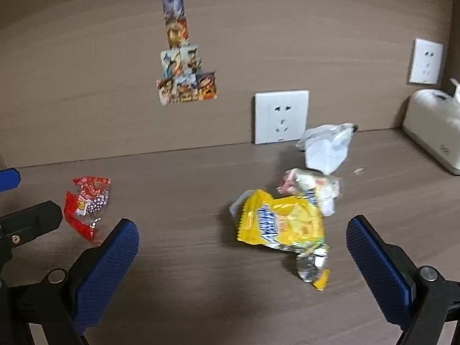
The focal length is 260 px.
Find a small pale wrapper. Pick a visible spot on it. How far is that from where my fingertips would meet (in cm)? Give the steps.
Where the fingertips would meet: at (243, 221), depth ≈ 12.9 cm
Small pale wrapper: at (310, 185), depth ≈ 27.0 cm
Forward = object depth - fingertip depth = 27.0 - 12.9 = 14.1 cm
Right of the fingertips ≈ 7.4 cm
Down from the fingertips ≈ 0.2 cm
Total distance = √(forward² + right² + down²) = √(14.1² + 7.4² + 0.2²) = 15.9 cm
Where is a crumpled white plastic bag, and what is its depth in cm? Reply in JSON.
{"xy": [327, 145], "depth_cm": 30.0}
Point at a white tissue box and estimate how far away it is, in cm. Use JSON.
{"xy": [449, 137], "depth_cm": 31.9}
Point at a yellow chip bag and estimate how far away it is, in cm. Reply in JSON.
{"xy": [281, 221], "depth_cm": 22.2}
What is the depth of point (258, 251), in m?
0.248
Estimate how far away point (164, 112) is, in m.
0.376
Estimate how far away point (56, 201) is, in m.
0.307
